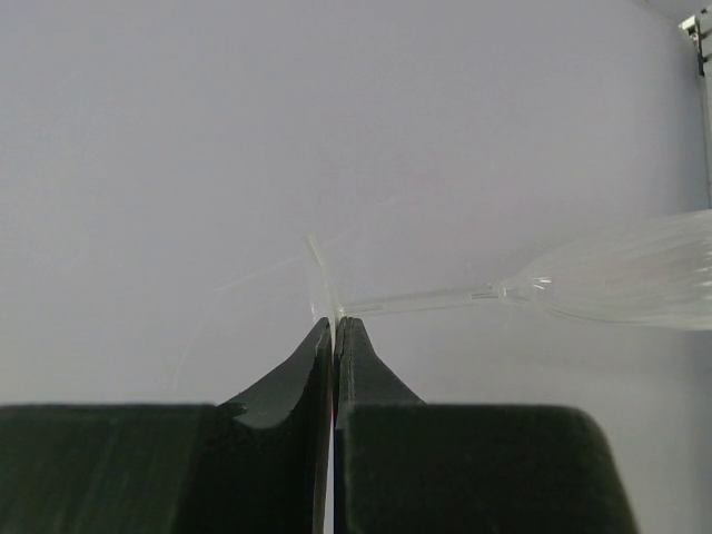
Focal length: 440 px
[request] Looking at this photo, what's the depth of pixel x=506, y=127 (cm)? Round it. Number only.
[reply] 37
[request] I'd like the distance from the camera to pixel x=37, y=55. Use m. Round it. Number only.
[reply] 0.24
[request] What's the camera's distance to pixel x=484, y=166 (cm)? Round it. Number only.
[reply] 36
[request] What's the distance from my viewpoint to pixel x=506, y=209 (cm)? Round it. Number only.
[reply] 36
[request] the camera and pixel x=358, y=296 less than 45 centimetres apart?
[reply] yes
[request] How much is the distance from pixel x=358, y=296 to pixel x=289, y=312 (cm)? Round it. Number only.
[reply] 5
